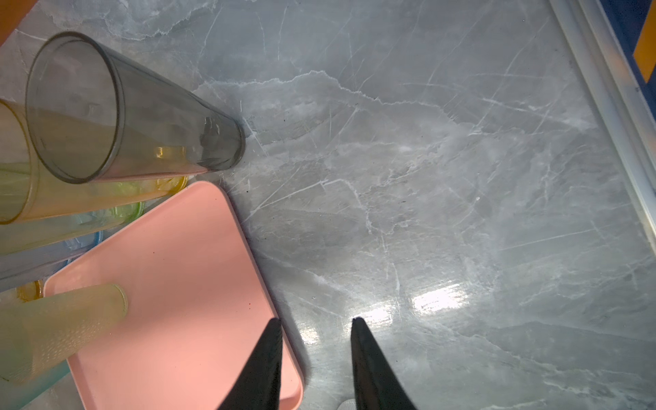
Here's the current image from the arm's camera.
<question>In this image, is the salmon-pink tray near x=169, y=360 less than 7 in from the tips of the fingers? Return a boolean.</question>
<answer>False</answer>
